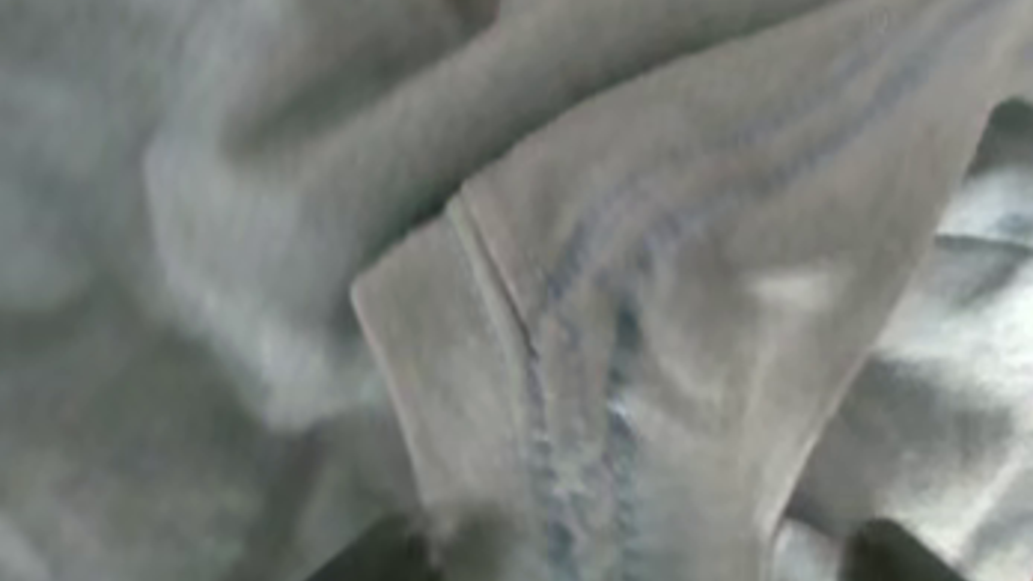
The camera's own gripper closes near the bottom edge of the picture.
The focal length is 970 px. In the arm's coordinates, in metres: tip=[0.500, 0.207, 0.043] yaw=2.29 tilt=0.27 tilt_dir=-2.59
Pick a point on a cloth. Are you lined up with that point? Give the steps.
Cloth: at (236, 242)
Where the gripper would land: (632, 564)
Offset right in the image ~ -0.042 m
Offset up in the image ~ 0.029 m
Image right, in the arm's axes = (cos(yaw), sin(yaw)) = (cos(2.29), sin(2.29)) = (-0.659, 0.752)
Image up, in the arm's axes = (-sin(yaw), cos(yaw)) = (-0.752, -0.659)
Move = offset right * image right + offset up * image up = -0.042 * (-0.659, 0.752) + 0.029 * (-0.752, -0.659) = (0.006, -0.051) m
New position = tip + move = (0.500, 0.207) + (0.006, -0.051) = (0.506, 0.156) m
Distance to move = sqrt(0.006**2 + (-0.051)**2) = 0.051 m
Lined up (within 0.02 m)? 0.051 >= 0.02, so no
